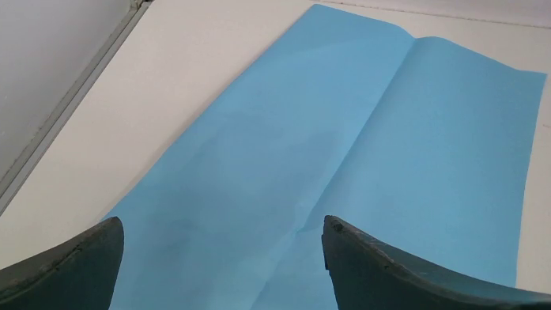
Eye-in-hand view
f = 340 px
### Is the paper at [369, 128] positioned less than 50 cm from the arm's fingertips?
Yes.

